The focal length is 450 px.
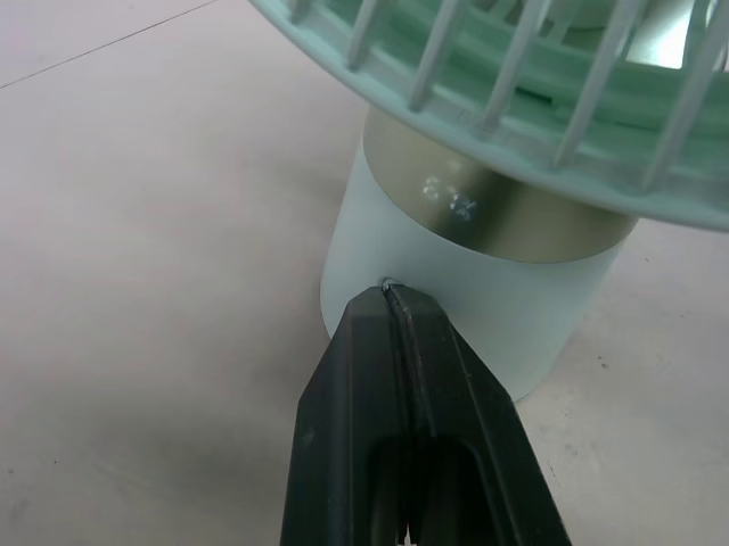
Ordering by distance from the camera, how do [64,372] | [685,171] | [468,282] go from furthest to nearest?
[64,372] > [468,282] > [685,171]

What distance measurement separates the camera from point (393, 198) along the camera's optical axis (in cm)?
9.0

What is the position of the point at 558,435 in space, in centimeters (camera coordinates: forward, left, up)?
(12.1, -5.2, -4.5)

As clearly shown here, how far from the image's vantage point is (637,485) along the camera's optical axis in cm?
11.5

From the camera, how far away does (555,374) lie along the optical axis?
13.4 centimetres

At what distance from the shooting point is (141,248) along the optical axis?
14.1 centimetres

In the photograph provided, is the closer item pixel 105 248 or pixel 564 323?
pixel 564 323

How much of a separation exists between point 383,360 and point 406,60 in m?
0.043

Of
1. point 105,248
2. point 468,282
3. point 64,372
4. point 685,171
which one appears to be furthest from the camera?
point 105,248

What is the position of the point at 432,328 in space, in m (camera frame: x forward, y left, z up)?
(0.080, -0.012, -0.010)

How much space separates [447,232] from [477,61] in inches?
1.30

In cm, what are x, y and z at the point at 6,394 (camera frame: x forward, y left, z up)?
(10.8, 8.8, -3.0)

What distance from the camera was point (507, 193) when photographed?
2.98 inches

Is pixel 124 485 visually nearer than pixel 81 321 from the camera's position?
Yes

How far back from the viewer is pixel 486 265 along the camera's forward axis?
0.086m

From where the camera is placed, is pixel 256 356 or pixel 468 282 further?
pixel 256 356

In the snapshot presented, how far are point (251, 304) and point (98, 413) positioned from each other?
0.047 meters

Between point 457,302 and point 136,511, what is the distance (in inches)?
3.24

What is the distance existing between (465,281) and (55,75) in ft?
0.733

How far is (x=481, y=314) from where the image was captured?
0.095 meters

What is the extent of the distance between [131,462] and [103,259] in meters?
0.065

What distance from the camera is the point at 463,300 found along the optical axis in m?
0.093

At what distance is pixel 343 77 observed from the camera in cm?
6.0
